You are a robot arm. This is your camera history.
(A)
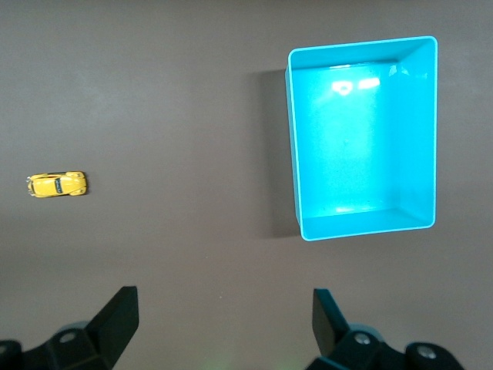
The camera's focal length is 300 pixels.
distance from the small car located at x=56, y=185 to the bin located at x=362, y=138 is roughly 60.4cm
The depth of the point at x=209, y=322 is 65.8cm.
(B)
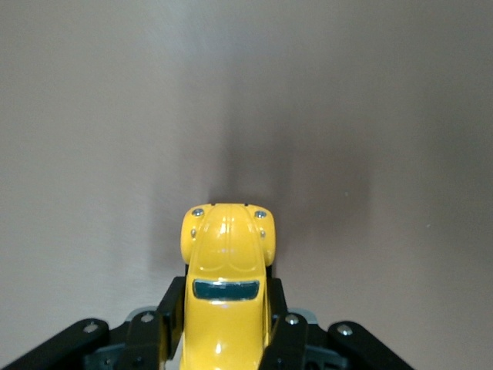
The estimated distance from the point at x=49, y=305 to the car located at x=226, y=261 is 13.5cm.
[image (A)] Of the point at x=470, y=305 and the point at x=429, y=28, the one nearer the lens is the point at x=429, y=28.
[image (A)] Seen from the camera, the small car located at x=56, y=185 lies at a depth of 56.5cm.
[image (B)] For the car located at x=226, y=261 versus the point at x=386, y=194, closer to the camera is the car located at x=226, y=261.
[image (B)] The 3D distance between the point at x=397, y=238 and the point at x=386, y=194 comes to 3.1cm.
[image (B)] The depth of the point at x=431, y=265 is 20.5cm.
